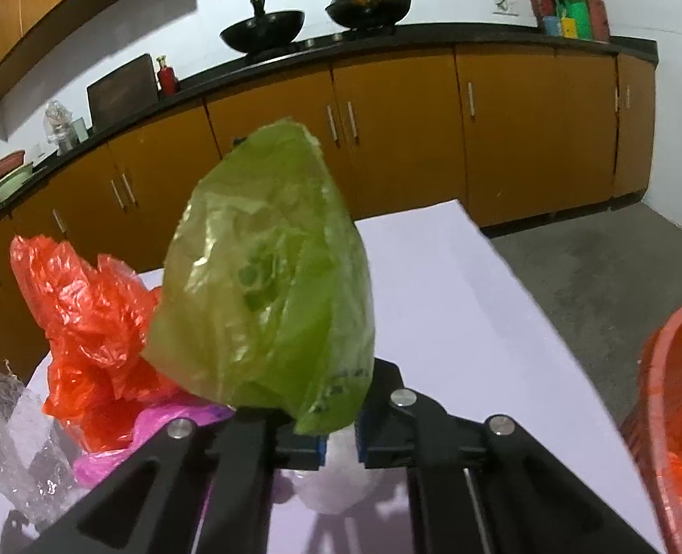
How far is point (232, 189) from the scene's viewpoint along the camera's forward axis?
0.074 meters

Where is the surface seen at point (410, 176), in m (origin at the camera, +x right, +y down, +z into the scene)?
(0.214, -0.310, 0.936)

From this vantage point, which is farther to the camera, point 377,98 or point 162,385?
point 377,98

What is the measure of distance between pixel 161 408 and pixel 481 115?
103.5cm

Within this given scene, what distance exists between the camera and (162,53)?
102.3 centimetres

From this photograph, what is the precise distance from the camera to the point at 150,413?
14.1 cm

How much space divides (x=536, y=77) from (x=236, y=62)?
1.188 m

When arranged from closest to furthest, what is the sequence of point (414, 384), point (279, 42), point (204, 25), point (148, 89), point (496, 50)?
point (414, 384)
point (496, 50)
point (279, 42)
point (204, 25)
point (148, 89)

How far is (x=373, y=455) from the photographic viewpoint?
70 mm

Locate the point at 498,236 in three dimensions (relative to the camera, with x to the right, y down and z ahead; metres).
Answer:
(0.601, -0.147, 1.111)

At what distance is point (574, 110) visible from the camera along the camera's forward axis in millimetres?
794

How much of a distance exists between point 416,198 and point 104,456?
1.003 meters

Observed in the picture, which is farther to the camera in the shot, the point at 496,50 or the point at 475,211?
the point at 475,211

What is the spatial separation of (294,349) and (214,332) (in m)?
0.020

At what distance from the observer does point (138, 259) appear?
3.343ft

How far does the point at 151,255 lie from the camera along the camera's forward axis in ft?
3.323

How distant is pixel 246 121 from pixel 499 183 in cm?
83.6

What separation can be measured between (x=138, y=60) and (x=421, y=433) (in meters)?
1.680

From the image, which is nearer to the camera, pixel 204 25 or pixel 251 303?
pixel 251 303

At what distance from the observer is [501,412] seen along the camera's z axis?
0.159 meters

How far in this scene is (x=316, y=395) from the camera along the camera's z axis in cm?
7.0

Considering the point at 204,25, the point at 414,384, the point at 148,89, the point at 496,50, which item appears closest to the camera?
the point at 414,384

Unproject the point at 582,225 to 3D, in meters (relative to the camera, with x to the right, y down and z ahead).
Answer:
(1.007, -0.197, 1.036)
